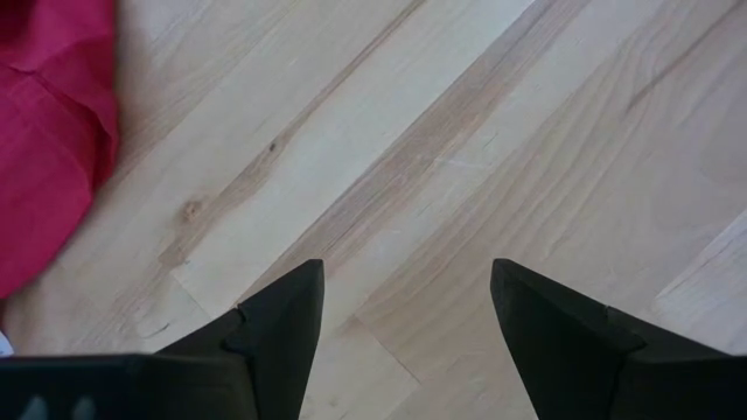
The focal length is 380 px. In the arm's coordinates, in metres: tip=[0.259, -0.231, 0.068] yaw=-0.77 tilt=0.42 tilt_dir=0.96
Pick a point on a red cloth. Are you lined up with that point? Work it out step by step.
Red cloth: at (58, 103)
Going straight down, the gripper lands at: (409, 262)
Offset right in the picture ~ -0.170 m
Offset up in the picture ~ 0.078 m
Picture right, in the arm's axes = (cos(yaw), sin(yaw)) = (cos(-0.77), sin(-0.77)) = (0.718, -0.696)
Picture up, in the arm's axes = (-sin(yaw), cos(yaw)) = (0.696, 0.718)
Move = offset right * picture right + offset up * picture up = -0.170 * (0.718, -0.696) + 0.078 * (0.696, 0.718) = (-0.068, 0.174) m
Goal = tip + move = (0.259, -0.231) + (-0.068, 0.174) = (0.191, -0.057) m
Distance to move = sqrt((-0.068)**2 + 0.174**2) = 0.187 m
Lined up (within 0.02 m)? 0.187 >= 0.02, so no
